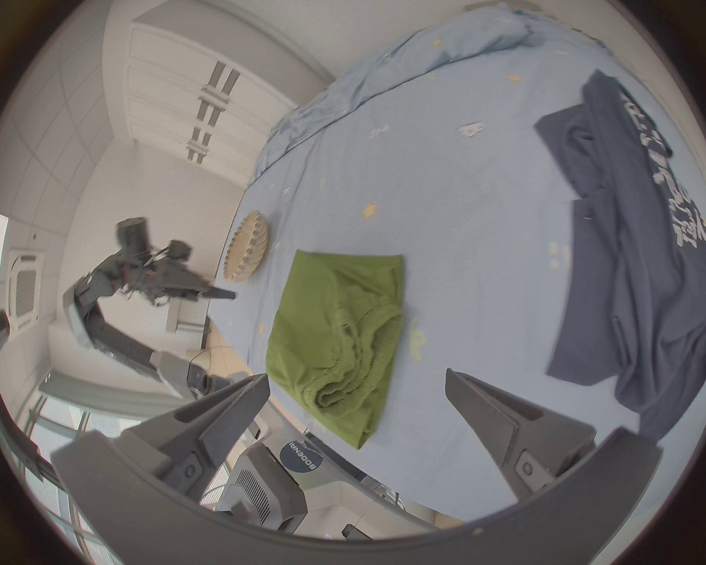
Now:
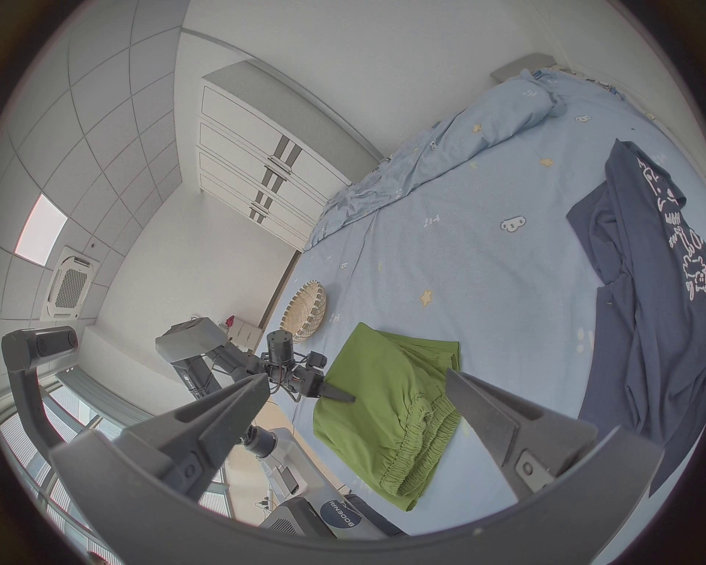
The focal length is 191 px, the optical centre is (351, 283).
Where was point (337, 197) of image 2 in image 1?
[281, 122]
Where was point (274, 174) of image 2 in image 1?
[210, 106]
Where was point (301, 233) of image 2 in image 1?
[246, 168]
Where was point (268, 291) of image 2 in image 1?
[219, 239]
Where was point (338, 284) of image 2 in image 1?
[279, 212]
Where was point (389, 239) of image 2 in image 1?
[332, 156]
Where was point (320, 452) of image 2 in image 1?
[275, 393]
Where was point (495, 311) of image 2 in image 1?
[447, 219]
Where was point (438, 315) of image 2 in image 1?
[382, 227]
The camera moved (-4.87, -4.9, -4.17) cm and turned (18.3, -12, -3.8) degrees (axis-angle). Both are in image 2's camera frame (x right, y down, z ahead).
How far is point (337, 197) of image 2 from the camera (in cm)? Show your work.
Same point in image 1: (281, 122)
Lens distortion: too large to triangulate
Depth ≈ 137.9 cm
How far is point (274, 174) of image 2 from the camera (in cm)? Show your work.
Same point in image 1: (210, 106)
Lens distortion: too large to triangulate
Depth ≈ 154.3 cm
